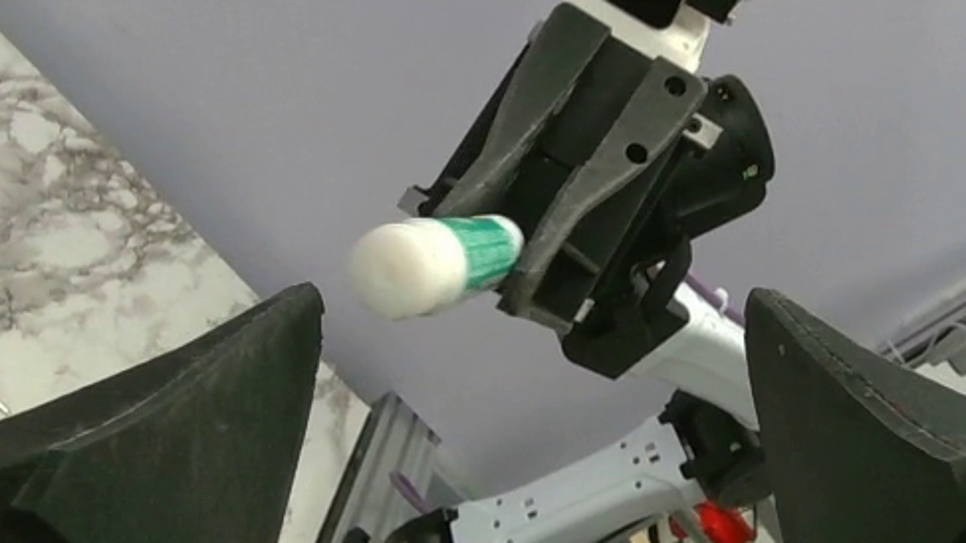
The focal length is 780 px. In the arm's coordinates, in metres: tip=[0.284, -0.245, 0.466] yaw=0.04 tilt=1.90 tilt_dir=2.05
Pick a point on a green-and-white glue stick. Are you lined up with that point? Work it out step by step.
Green-and-white glue stick: at (439, 264)
Where the gripper would land if lowered vertically: below the image
Offset right in the image ~ -0.018 m
Offset up in the image ~ -0.002 m
Image right, in the arm's axes = (cos(yaw), sin(yaw)) = (cos(0.04), sin(0.04)) = (0.999, 0.040)
Image up, in the arm's axes = (-sin(yaw), cos(yaw)) = (-0.040, 0.999)
Move = offset right * image right + offset up * image up = -0.018 * (0.999, 0.040) + (-0.002) * (-0.040, 0.999) = (-0.018, -0.003) m
Target = tip + move = (0.284, -0.245) + (-0.018, -0.003) = (0.266, -0.248) m
Distance to move = sqrt((-0.018)**2 + (-0.003)**2) = 0.018 m
Lined up (within 0.02 m)? 0.018 < 0.02, so yes
